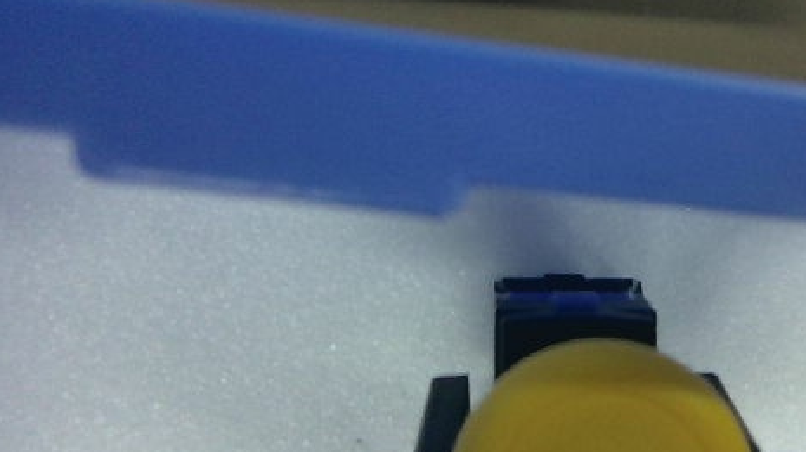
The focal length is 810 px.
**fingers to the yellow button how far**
Estimated at 52mm.

